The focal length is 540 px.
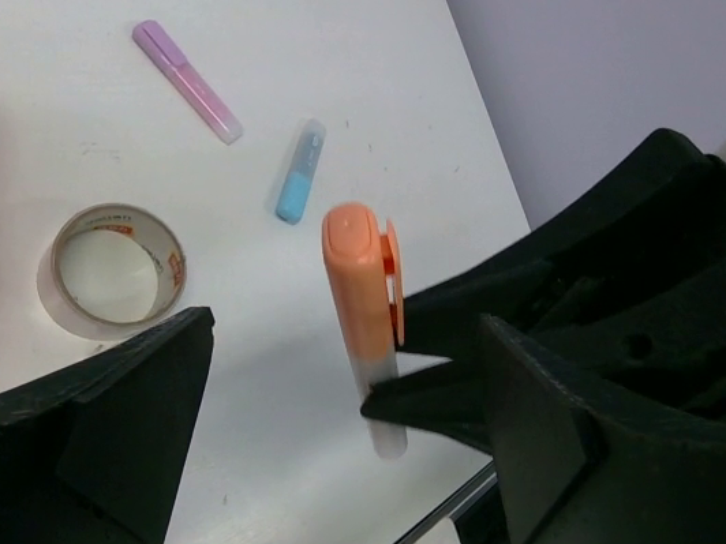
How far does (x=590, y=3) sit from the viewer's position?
2.255 ft

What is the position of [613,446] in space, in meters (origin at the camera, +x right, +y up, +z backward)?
(0.031, -0.022, -0.066)

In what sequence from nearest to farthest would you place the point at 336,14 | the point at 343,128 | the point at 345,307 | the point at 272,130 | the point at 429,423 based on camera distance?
the point at 345,307 < the point at 429,423 < the point at 272,130 < the point at 343,128 < the point at 336,14

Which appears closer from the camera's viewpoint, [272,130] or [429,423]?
[429,423]

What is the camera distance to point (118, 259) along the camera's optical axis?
383 mm

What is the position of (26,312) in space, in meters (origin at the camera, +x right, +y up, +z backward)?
(-0.215, -0.026, -0.339)

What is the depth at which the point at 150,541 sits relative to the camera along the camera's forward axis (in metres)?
0.110

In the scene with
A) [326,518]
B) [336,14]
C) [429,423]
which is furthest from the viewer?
[336,14]

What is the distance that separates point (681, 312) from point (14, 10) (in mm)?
457

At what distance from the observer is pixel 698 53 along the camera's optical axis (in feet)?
2.032

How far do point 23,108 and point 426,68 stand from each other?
1.603ft

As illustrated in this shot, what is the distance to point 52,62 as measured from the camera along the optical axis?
388 mm

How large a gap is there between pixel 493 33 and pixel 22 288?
2.327 ft

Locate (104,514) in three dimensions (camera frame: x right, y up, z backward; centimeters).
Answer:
(-4.4, -4.1, -9.0)

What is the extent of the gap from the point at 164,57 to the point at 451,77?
0.424 m

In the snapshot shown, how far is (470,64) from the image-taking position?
82.5 cm

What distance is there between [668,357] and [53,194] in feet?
1.242

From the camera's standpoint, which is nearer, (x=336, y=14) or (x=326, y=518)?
(x=326, y=518)

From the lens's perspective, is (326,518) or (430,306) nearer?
(430,306)

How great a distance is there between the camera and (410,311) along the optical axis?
0.586 feet

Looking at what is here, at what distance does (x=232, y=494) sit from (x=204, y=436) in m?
0.048

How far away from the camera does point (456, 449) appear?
560 mm

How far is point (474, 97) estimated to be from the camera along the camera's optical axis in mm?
762
